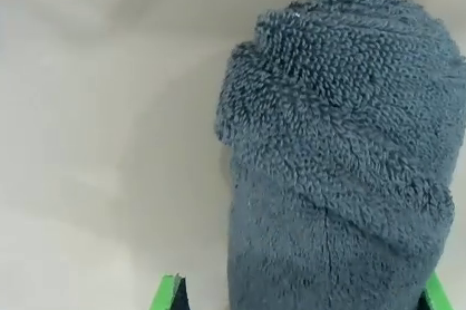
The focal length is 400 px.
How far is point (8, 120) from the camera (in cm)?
13.8
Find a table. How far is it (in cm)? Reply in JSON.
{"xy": [70, 175], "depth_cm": 15.2}
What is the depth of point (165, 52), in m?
0.14
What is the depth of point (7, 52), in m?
0.13
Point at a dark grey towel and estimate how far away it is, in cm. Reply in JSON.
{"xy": [343, 232], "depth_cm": 10.9}
